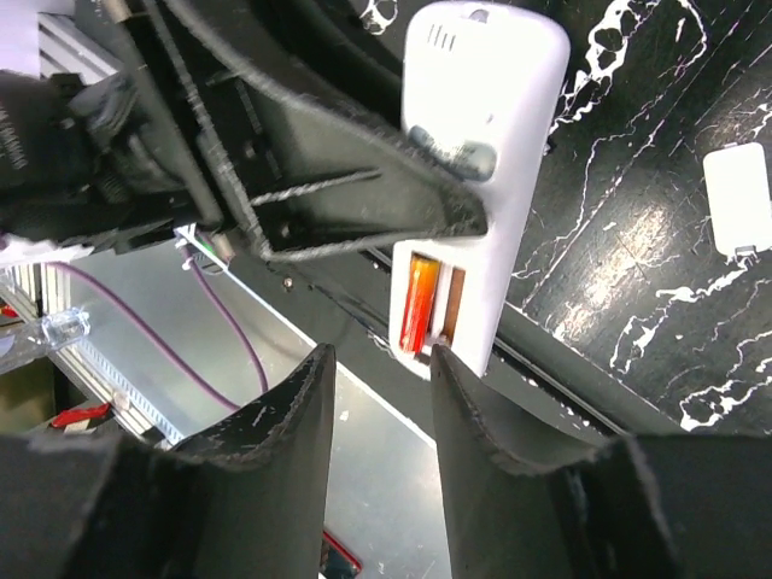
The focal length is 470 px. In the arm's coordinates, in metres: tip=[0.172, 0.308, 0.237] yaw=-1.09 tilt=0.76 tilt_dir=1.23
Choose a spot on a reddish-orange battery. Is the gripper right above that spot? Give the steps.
Reddish-orange battery: at (425, 270)
Where the gripper would land: (440, 317)
Offset right in the image: about -0.002 m
Offset up in the image: about 0.019 m
Image right, in the arm's axes = (cos(yaw), sin(yaw)) = (cos(-1.09), sin(-1.09)) = (0.462, -0.887)
Image up, in the arm's axes = (-sin(yaw), cos(yaw)) = (0.887, 0.462)
Move = offset right * image right + offset up * image up = -0.002 * (0.462, -0.887) + 0.019 * (0.887, 0.462) = (0.016, 0.011) m
New position = tip + move = (0.172, 0.308) + (0.016, 0.011) = (0.188, 0.319) m
Distance to move = sqrt(0.016^2 + 0.011^2) = 0.019 m
Lined up (within 0.02 m)? 0.019 < 0.02, so yes
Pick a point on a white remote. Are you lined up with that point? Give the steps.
White remote: at (486, 63)
Where the gripper would land: (440, 317)
Offset right in the image: about 0.024 m
Offset up in the image: about 0.083 m
Image right, in the arm's axes = (cos(yaw), sin(yaw)) = (cos(-1.09), sin(-1.09)) = (0.462, -0.887)
Image up, in the arm's axes = (-sin(yaw), cos(yaw)) = (0.887, 0.462)
Move = offset right * image right + offset up * image up = 0.024 * (0.462, -0.887) + 0.083 * (0.887, 0.462) = (0.085, 0.017) m
New position = tip + move = (0.172, 0.308) + (0.085, 0.017) = (0.257, 0.325) m
Distance to move = sqrt(0.085^2 + 0.017^2) = 0.087 m
Lined up (within 0.02 m)? 0.087 >= 0.02, so no
